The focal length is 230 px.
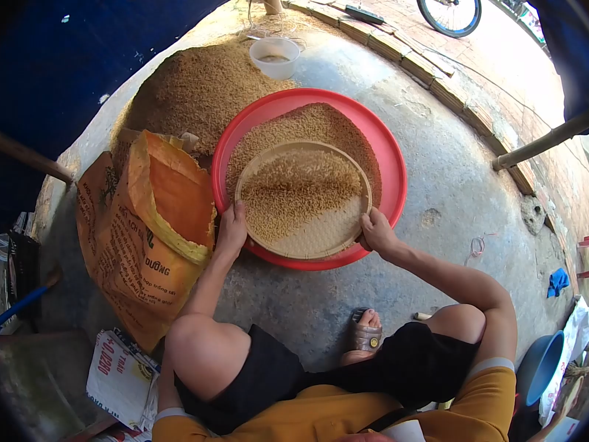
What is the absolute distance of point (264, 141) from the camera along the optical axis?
0.53 metres

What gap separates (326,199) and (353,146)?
9.63 inches

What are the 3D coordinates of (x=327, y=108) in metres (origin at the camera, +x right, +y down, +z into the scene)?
(0.090, -0.309, 0.562)

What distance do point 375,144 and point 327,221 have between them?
301 millimetres

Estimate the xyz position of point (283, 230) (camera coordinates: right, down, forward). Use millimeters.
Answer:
(-21, 18, 424)

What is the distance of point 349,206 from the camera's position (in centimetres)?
44.6

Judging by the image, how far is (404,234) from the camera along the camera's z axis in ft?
2.00

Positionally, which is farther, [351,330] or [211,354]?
[351,330]

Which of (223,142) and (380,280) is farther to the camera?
(380,280)

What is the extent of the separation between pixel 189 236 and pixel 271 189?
292 millimetres

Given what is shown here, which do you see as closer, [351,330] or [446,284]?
[446,284]

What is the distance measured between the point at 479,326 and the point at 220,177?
1.866 feet

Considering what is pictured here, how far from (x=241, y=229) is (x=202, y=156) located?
0.34 meters

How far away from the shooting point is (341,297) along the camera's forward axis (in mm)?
577

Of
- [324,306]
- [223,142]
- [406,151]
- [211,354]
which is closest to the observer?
[211,354]

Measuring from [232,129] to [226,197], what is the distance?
0.17 meters

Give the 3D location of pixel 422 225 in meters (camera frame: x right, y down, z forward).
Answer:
(0.392, 0.016, 0.619)

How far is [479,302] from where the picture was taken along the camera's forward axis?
0.841ft

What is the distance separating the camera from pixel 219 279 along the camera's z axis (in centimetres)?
37.0

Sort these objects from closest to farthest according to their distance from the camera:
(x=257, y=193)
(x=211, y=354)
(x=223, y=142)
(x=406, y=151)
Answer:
(x=211, y=354)
(x=257, y=193)
(x=223, y=142)
(x=406, y=151)

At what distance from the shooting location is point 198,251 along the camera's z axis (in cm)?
39.4

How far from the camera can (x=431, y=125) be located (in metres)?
0.69

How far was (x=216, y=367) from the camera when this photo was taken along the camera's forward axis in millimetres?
203
